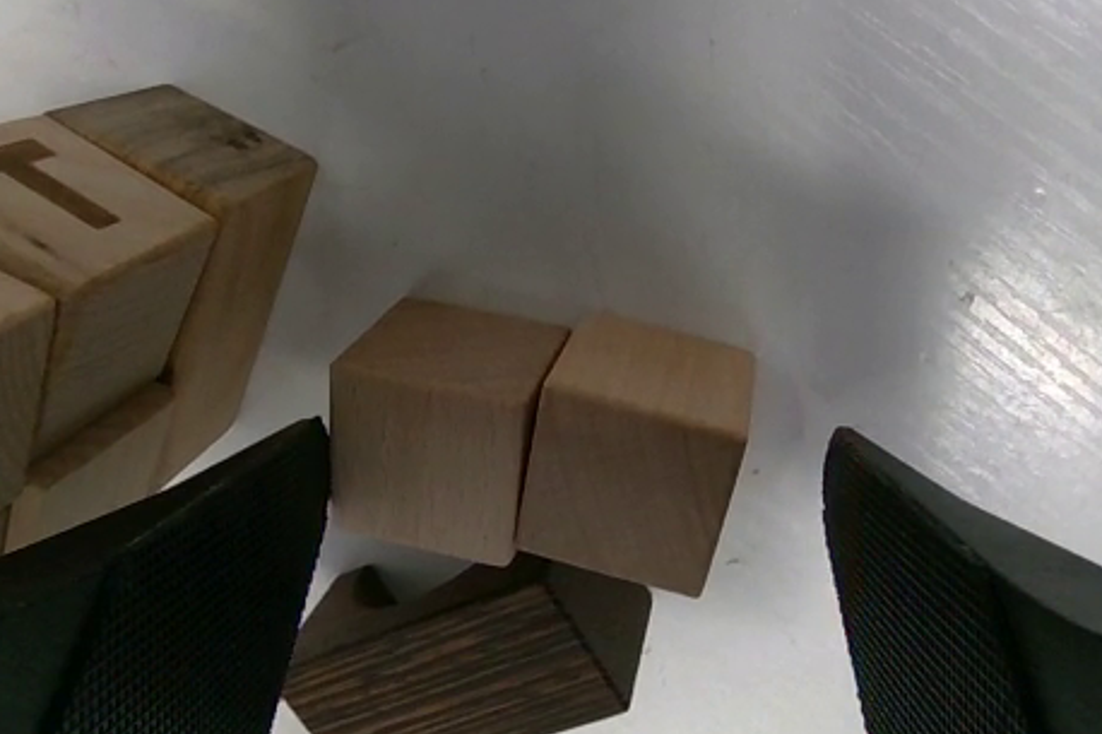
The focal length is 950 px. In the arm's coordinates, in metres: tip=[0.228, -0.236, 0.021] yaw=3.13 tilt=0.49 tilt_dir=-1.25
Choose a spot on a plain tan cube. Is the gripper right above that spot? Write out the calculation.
Plain tan cube: pixel (434, 393)
Going straight down, the gripper lands at: (572, 445)
Offset right in the image ≈ -0.018 m
Offset up in the image ≈ 0.013 m
Image right, in the arm's axes = (cos(yaw), sin(yaw)) = (cos(3.13), sin(3.13)) = (-1.000, 0.012)
Image up, in the arm's axes = (-sin(yaw), cos(yaw)) = (-0.012, -1.000)
Move = offset right · image right + offset up · image up = -0.018 · (-1.000, 0.012) + 0.013 · (-0.012, -1.000) = (0.018, -0.013) m
Goal = tip + move = (0.228, -0.236) + (0.018, -0.013) = (0.246, -0.249) m
Distance to move = √(0.018² + (-0.013)²) = 0.022 m
Lined up (within 0.02 m)? 0.022 ≥ 0.02, so no
